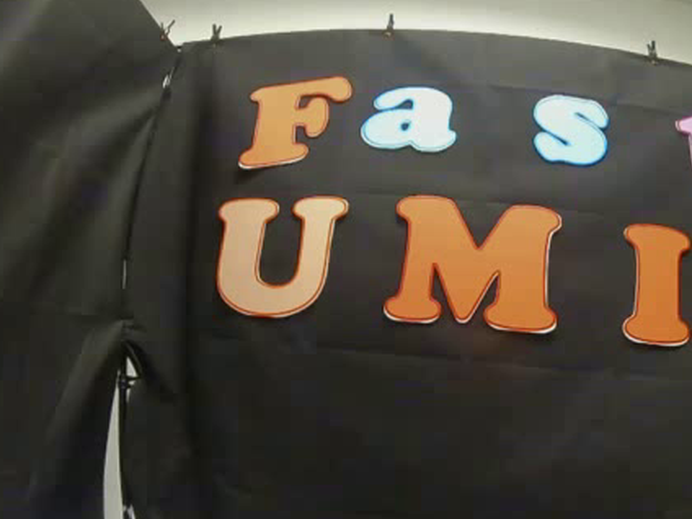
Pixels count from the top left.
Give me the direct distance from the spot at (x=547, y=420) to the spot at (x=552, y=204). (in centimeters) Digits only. 56.3
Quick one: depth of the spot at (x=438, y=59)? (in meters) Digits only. 1.454
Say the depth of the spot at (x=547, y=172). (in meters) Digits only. 1.211
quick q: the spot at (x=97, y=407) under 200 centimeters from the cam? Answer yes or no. Yes.
